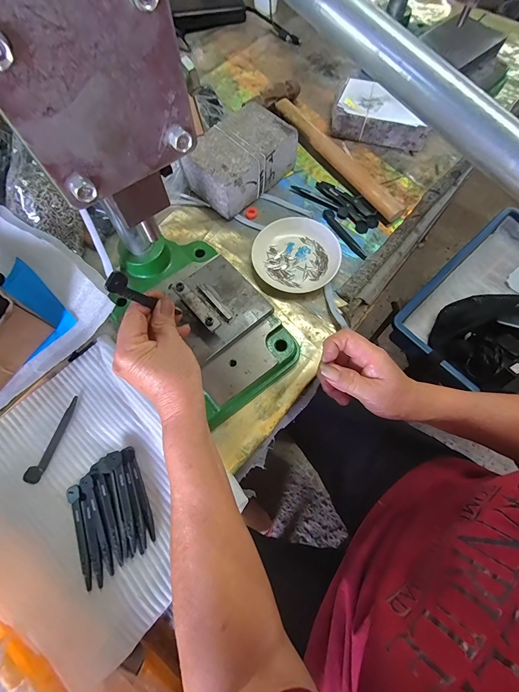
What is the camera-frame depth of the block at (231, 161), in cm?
47.3
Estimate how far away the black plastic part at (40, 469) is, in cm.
36.0
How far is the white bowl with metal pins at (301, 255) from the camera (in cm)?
43.8
